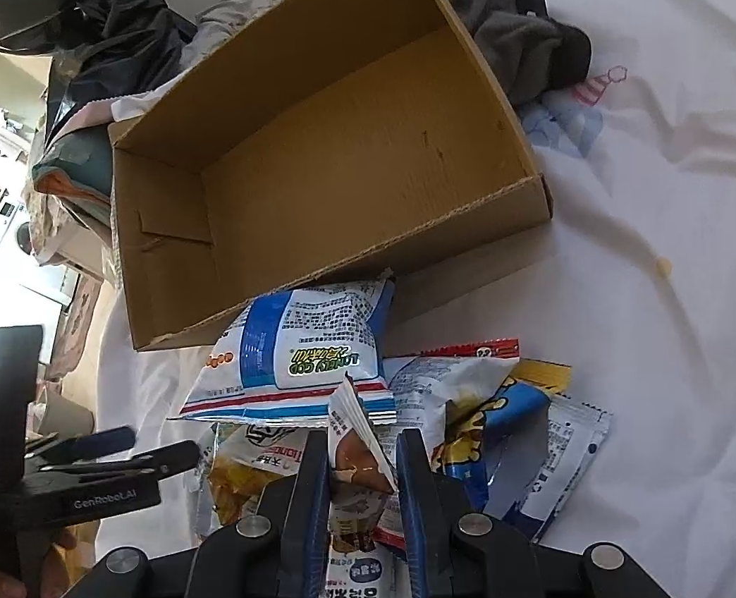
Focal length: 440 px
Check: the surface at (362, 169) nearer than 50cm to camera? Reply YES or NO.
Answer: YES
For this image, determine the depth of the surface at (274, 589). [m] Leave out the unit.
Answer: 0.059
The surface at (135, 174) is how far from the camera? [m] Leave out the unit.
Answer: 0.321
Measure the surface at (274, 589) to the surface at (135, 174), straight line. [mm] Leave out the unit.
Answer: 354
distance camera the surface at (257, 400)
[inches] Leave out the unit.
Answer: 7.0
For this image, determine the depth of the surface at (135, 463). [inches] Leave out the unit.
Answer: 7.7
